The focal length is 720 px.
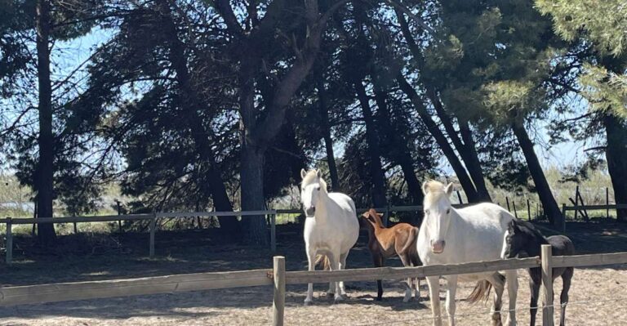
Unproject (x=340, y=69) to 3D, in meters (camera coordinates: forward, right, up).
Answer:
(21.36, 0.79, 2.77)

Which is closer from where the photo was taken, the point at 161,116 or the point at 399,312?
the point at 399,312

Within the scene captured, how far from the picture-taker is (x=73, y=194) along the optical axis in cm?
2056

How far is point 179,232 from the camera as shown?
22.7 meters

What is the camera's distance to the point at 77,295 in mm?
5355

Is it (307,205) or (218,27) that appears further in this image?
(218,27)

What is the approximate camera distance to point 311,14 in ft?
56.5

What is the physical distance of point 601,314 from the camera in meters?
9.74

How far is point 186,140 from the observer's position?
20.4 m

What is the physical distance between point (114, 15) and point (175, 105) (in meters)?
2.78

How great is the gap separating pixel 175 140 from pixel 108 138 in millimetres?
1864

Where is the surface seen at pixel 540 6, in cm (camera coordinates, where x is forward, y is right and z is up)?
(1425, 450, 310)

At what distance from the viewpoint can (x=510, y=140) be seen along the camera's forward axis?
934 inches

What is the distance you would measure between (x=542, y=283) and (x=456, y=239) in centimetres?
105

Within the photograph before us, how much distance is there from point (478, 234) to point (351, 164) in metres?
16.0

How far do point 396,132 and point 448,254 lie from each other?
46.9 ft

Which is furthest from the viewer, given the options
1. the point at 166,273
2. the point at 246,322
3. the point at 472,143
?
the point at 472,143

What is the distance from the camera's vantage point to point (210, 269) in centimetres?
1526

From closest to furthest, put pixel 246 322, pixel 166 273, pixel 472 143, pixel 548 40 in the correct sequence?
pixel 246 322, pixel 166 273, pixel 548 40, pixel 472 143

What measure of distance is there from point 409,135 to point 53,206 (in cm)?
1116

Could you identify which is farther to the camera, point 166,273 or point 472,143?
point 472,143

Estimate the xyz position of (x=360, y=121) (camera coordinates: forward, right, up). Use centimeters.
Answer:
(2367, 155, 137)

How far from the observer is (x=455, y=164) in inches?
885
